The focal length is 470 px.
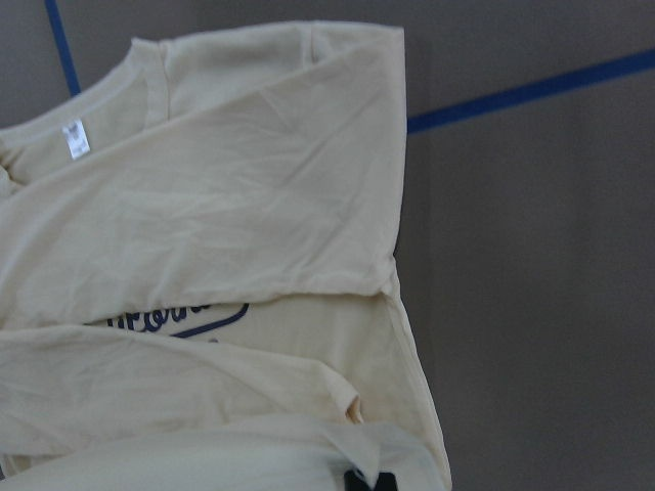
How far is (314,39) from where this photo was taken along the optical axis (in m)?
0.301

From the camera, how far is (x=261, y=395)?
1.150 feet

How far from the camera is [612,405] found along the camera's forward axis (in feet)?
0.951

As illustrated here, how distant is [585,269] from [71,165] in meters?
0.374

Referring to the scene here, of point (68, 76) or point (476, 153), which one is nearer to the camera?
point (476, 153)

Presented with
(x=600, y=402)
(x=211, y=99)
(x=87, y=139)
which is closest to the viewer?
(x=600, y=402)

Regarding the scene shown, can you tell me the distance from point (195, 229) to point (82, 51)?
0.530 feet

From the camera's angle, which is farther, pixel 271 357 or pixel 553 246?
pixel 271 357

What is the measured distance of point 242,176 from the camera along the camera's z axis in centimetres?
33.3

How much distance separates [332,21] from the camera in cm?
29.8

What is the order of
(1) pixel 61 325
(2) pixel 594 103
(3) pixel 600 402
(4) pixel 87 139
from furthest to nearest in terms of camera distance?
(1) pixel 61 325 → (4) pixel 87 139 → (3) pixel 600 402 → (2) pixel 594 103

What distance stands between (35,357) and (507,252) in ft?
1.290

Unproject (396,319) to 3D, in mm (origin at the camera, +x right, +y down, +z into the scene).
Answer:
(45, 50, 315)

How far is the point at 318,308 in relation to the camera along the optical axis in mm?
329

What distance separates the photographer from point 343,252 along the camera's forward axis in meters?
0.319

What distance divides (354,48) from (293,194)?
101 mm

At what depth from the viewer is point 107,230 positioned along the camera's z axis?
1.214 feet

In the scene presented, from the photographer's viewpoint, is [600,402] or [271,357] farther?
[271,357]

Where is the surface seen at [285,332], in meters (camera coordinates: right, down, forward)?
(-0.031, 0.063, 0.336)

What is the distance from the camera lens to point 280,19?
31.2 cm

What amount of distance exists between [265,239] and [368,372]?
117 millimetres

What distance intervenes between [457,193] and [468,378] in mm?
122

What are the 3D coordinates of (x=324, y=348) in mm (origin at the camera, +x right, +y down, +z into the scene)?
(-3, 73, 331)
